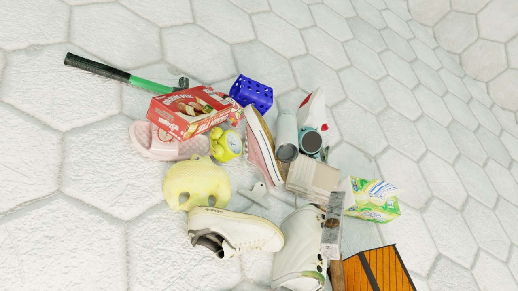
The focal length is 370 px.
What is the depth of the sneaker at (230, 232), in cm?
84.4
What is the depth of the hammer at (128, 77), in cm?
98.8
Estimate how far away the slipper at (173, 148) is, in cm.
93.1
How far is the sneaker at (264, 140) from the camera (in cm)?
103.9
